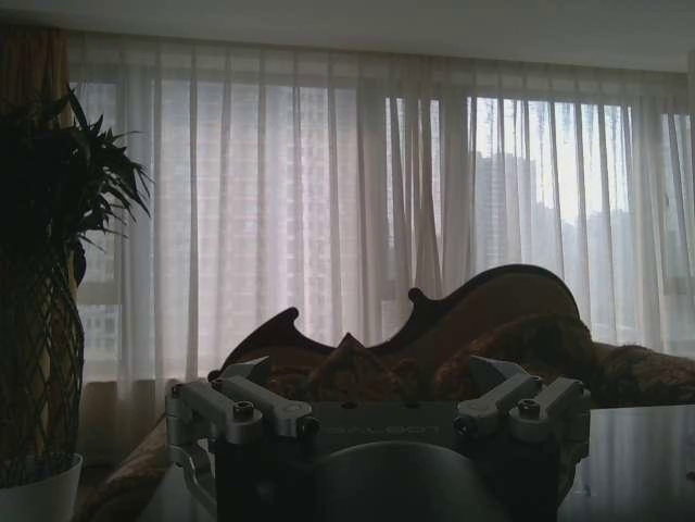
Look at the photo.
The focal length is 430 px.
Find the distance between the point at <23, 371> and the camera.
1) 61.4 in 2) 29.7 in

1

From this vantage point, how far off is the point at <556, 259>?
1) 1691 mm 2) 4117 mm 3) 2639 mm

3

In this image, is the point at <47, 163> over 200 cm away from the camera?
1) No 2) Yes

1

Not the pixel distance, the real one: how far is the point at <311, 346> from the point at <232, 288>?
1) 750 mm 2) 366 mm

1

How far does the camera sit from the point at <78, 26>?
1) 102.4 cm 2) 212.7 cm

2

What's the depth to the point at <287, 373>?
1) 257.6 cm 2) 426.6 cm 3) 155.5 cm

3

